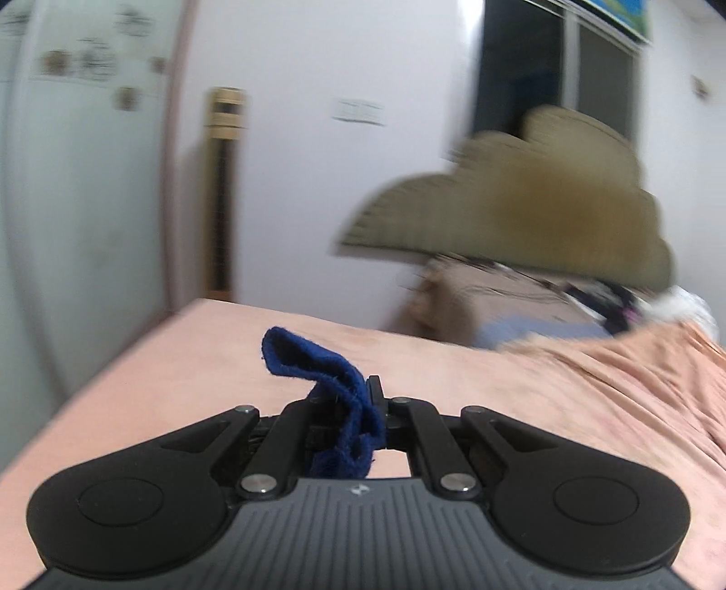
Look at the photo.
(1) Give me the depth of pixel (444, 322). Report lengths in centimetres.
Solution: 112.0 centimeters
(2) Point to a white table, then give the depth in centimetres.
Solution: No white table visible
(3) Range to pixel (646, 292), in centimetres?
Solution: 146.5 centimeters
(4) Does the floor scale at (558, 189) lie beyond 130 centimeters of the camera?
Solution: No floor scale visible
